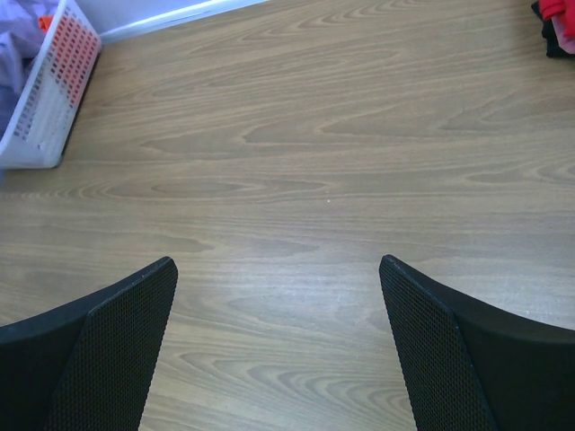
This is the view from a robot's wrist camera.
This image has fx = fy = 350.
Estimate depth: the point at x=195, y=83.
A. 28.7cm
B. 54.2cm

B. 54.2cm

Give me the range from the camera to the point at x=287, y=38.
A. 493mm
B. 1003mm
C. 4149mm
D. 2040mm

A. 493mm

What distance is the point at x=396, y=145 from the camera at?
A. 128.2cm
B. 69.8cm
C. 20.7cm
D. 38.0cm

D. 38.0cm

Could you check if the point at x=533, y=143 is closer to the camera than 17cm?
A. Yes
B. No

B. No

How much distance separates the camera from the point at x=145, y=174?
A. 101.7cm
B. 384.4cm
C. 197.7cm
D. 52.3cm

D. 52.3cm

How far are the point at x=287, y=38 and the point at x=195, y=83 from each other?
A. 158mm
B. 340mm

A. 158mm

